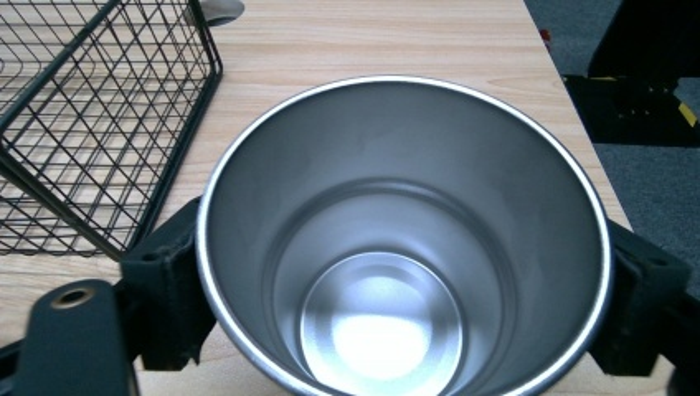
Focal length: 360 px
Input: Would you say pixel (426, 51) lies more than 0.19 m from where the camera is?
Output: yes
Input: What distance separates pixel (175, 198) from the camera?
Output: 0.177 m
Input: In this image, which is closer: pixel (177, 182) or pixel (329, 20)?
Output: pixel (177, 182)
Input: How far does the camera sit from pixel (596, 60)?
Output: 1.055 m
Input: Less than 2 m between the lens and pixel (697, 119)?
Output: yes
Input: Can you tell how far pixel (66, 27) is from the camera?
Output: 0.284 m
